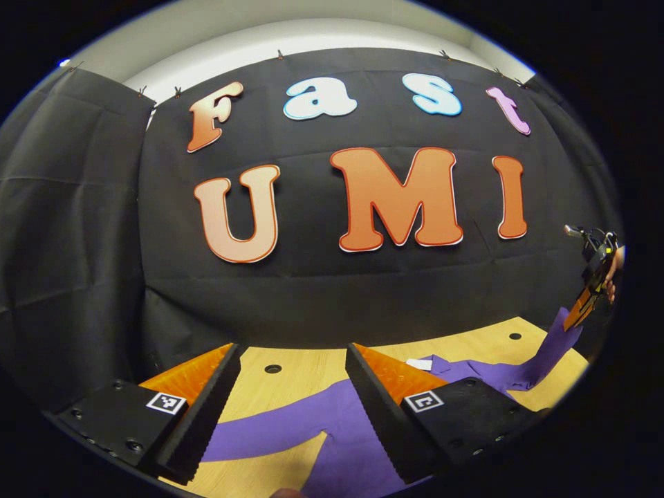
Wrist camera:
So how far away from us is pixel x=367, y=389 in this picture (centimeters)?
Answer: 10.0 centimetres.
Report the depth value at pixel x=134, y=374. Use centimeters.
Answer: 47.7 centimetres.
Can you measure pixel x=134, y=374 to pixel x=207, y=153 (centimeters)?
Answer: 108.1 centimetres.
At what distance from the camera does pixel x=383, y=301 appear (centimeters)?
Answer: 67.2 centimetres.
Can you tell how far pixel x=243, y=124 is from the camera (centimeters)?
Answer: 64.2 centimetres.
